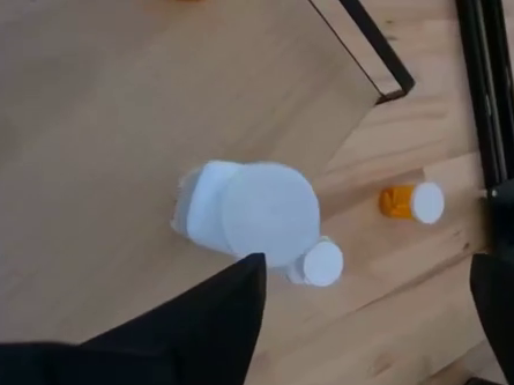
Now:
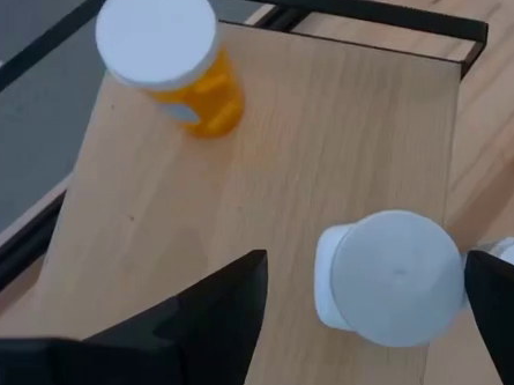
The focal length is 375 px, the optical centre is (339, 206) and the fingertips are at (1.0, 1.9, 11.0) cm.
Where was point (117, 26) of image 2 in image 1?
out of view
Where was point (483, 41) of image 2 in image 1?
[405, 91]
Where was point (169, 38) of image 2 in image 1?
out of view
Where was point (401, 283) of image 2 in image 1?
[271, 221]
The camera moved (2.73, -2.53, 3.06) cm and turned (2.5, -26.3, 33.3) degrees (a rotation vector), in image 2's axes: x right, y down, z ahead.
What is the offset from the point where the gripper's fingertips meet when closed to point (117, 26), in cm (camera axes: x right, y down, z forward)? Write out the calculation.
Match in image 1: out of view, so can't triangulate
Depth by eye ≈ 13.7 cm
Right of the camera ≈ -8.2 cm
Down from the camera ≈ -6.7 cm
Offset = (right, down, depth) - fingertips = (-8.2, -6.7, 13.7) - (1.0, 1.9, 11.0) = (-9.2, -8.6, 2.7) cm
Between the fingers? no
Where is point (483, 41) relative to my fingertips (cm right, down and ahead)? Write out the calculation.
Match in image 1: (405, 91)
Lens distortion: small
Without the rotation = (405, 91) rotated by (-2.5, 26.3, -33.3) degrees = (510, 18)
Shift in x = 510 - 483 = 27 px
Pixels from centre = 510 - 339 = 171 px
Depth = (focal length * move right - pixels from centre * move ahead) / shift = (375 * 2.73 - 171 * 3.06) / 27 = (1023.75 - 523.26) / 27 = 500.49 / 27 = 18.5 cm
Right of the camera = (x - centre x) * depth / focal length = (483 - 339) * 18.5 / 375 = 7.1 cm
Down from the camera = (y - centre y) * depth / focal length = (41 - 206) * 18.5 / 375 = -8.1 cm
Offset = (right, down, depth) - fingertips = (7.1, -8.1, 18.5) - (1.0, 1.9, 11.0) = (6.1, -10.0, 7.5) cm
Between the fingers? no
